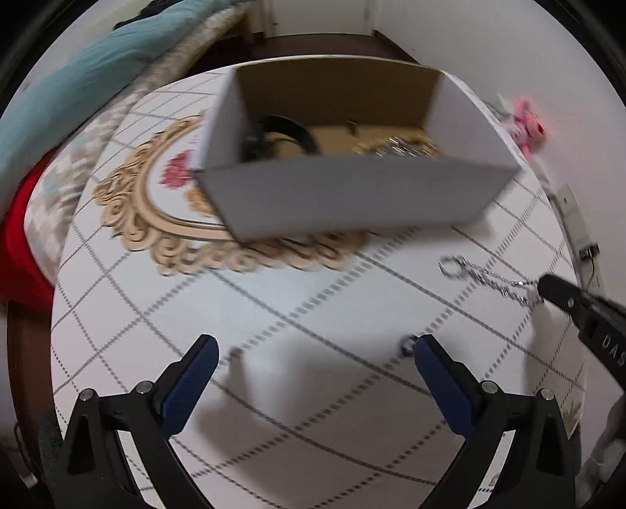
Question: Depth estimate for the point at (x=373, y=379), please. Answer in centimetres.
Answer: 12.3 cm.

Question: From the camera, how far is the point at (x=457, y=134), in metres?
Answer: 0.145 m.

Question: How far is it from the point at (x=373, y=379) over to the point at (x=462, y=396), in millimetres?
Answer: 67 mm.

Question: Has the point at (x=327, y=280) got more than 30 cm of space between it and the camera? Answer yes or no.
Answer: No.

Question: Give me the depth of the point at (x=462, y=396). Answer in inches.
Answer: 2.4 in.

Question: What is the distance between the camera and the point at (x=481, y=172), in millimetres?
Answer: 98 mm.

